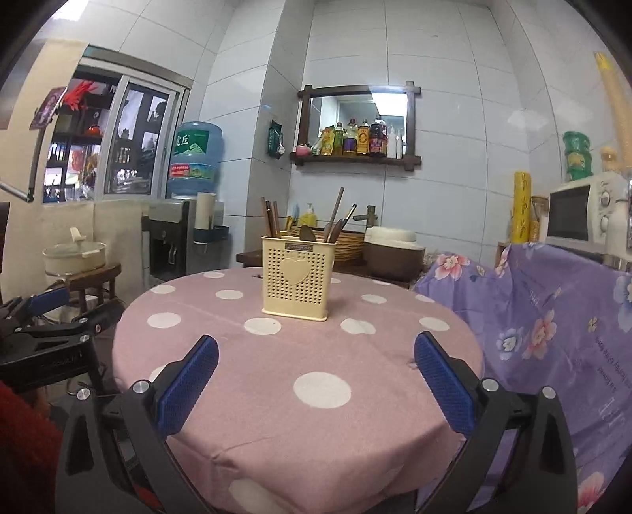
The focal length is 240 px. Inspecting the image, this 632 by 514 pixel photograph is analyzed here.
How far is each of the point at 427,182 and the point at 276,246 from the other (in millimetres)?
1069

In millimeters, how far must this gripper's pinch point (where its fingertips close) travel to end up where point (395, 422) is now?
175

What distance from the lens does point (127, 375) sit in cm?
21.4

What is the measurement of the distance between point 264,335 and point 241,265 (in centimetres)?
87.3

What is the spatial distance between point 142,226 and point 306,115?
46.42 inches

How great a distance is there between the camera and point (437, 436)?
192mm

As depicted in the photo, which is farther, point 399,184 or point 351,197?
point 351,197

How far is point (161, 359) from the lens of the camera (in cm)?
26.7

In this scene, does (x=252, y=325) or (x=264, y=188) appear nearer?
(x=252, y=325)

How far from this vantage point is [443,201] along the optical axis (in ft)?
3.772

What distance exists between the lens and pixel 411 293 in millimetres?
711

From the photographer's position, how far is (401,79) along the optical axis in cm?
108.6

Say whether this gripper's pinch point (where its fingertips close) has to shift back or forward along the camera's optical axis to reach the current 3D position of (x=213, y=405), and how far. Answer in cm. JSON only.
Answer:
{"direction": "forward", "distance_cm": 8.5}

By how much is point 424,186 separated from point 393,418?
1.235 meters

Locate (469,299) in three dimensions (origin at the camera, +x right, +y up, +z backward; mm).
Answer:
(521, -115, -706)

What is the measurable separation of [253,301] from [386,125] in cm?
113.3

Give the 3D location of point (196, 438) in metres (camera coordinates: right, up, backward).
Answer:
(-0.113, -0.162, -0.163)

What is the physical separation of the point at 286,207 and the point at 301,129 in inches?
20.35

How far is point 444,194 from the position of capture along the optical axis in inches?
44.94

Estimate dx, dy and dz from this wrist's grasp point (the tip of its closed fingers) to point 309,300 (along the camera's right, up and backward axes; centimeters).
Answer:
(-1.6, -2.9, -33.6)

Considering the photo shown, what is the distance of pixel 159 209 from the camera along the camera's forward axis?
99.9 cm

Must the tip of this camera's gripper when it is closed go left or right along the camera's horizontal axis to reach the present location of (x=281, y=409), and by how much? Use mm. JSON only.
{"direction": "left", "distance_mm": 39}

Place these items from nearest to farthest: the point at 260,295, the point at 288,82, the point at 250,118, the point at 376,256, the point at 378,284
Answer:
the point at 260,295 → the point at 378,284 → the point at 376,256 → the point at 250,118 → the point at 288,82

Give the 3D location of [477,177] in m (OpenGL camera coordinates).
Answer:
(0.877, 0.485, -1.046)

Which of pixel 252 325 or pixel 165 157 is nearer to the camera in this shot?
pixel 252 325

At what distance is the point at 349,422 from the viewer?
0.214 metres

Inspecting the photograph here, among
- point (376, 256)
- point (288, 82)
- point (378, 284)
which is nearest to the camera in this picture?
point (378, 284)
